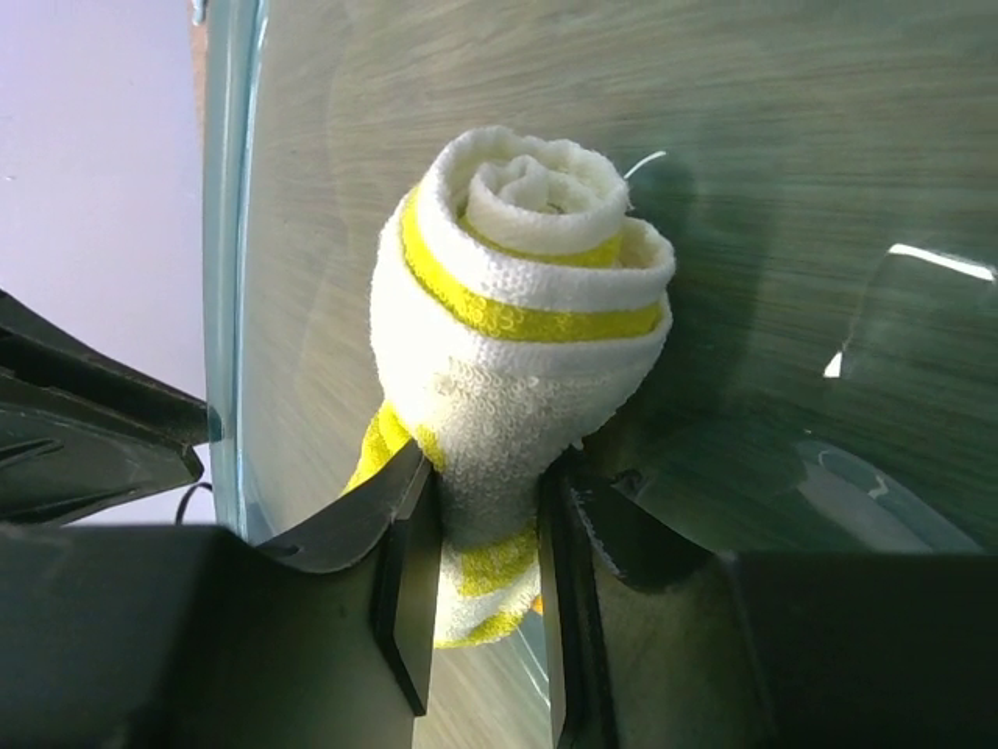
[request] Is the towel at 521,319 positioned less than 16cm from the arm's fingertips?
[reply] yes
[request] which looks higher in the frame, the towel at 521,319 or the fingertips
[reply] the towel at 521,319
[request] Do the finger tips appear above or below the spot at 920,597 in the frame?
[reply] above
